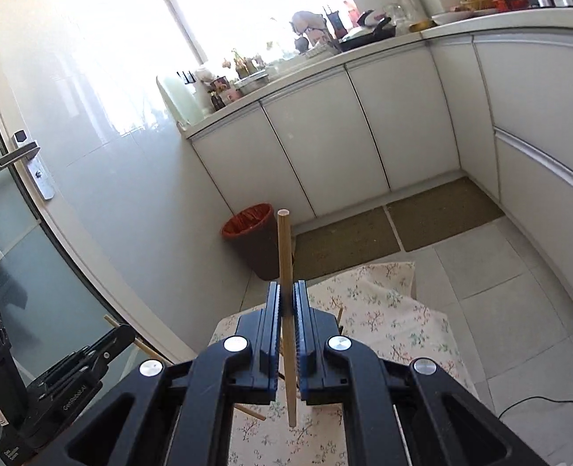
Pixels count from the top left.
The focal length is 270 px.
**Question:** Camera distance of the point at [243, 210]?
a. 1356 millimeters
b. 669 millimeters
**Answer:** a.

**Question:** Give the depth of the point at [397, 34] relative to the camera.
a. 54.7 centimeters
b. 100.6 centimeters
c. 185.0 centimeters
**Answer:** b.

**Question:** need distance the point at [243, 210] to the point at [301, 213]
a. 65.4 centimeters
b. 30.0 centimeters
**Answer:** b.

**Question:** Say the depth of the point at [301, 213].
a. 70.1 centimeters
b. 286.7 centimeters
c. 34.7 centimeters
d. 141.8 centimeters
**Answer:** d.

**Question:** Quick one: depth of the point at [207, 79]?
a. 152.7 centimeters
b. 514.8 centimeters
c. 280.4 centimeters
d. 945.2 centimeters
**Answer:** a.

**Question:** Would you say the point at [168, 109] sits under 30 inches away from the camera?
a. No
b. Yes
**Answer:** a.

